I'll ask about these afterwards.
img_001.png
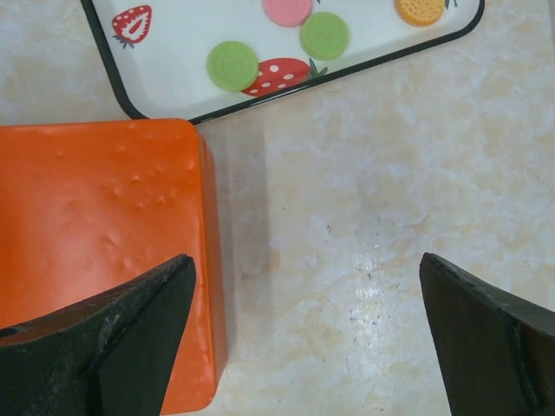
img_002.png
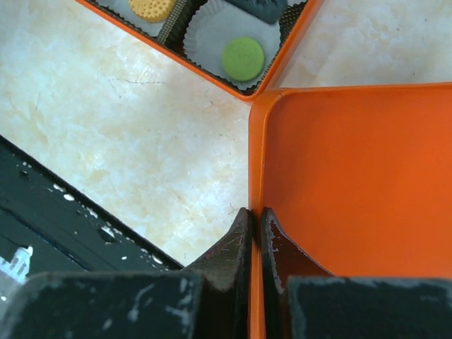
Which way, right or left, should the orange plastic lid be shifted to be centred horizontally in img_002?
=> left
